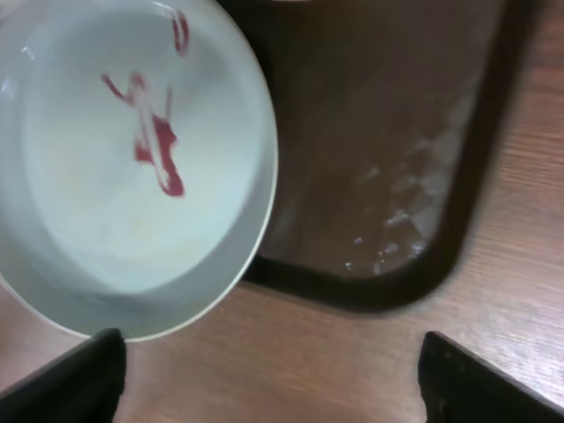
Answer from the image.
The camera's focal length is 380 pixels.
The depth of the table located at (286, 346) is 21.9 cm.
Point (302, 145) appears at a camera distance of 19.3 cm.
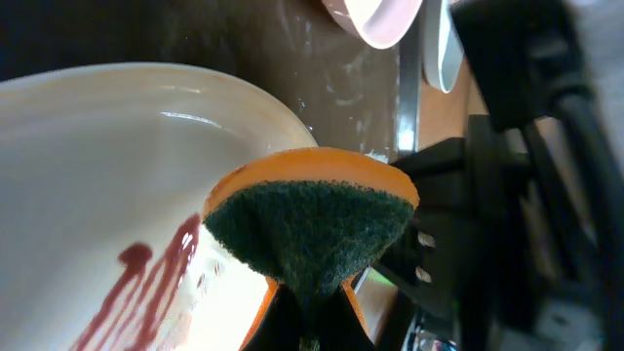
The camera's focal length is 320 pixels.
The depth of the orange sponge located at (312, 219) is 6.9 cm.
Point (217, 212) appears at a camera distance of 7.2 cm.
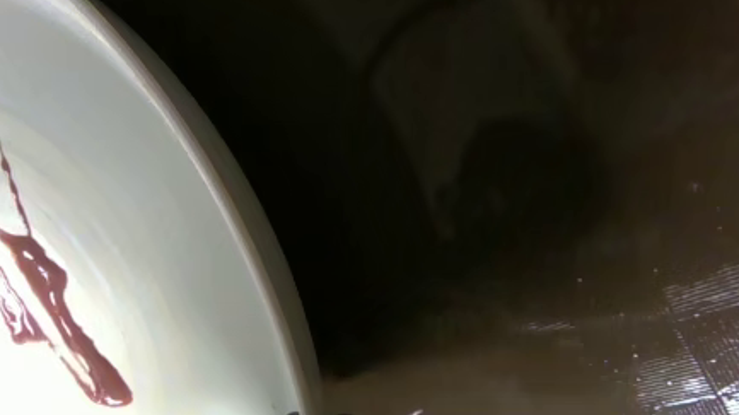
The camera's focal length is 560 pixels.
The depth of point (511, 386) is 9.5 cm.
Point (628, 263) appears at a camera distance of 8.2 cm.
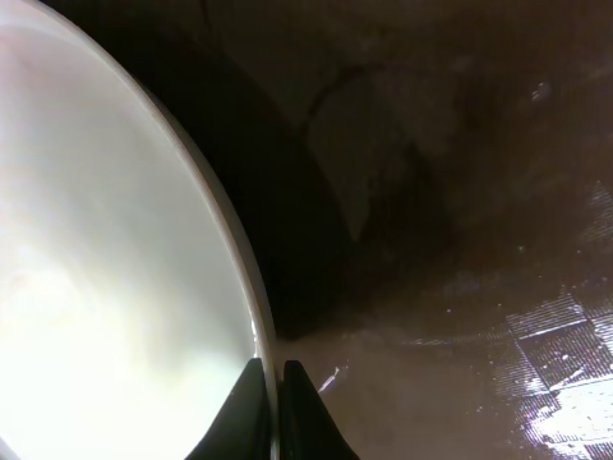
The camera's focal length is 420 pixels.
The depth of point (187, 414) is 12.0 cm.
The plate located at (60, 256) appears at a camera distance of 12.5 cm.
